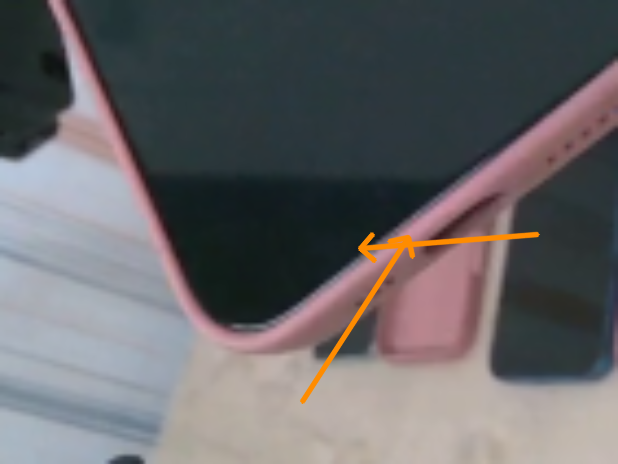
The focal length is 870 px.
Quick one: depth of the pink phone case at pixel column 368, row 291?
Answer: Depth: 9.9 cm.
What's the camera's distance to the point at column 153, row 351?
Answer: Roughly 79.5 cm from the viewpoint.
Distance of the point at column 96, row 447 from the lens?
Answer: Around 76.8 cm.
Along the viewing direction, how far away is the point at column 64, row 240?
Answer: It's about 76.6 cm away.
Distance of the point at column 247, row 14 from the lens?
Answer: Around 11.2 cm.
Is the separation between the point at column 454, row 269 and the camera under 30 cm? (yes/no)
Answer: No
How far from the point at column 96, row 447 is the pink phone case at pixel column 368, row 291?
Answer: approx 71.7 cm
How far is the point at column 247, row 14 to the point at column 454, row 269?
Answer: Around 34.5 cm, point to point.
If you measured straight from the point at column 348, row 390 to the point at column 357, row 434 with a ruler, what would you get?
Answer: Just about 3.1 cm.
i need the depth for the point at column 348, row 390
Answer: Somewhere near 49.7 cm.
